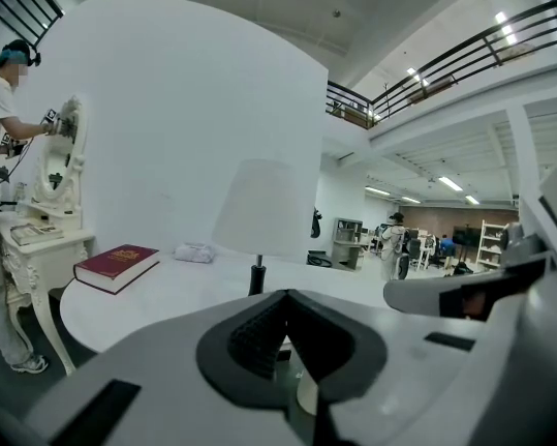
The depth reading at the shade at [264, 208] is 27 centimetres.
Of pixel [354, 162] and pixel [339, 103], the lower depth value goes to pixel [339, 103].
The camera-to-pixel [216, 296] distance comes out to 43 centimetres.
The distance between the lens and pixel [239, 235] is 27 centimetres.
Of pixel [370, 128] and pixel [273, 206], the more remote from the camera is pixel [370, 128].
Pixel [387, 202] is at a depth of 486 centimetres.
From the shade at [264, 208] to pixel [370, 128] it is 328 centimetres.
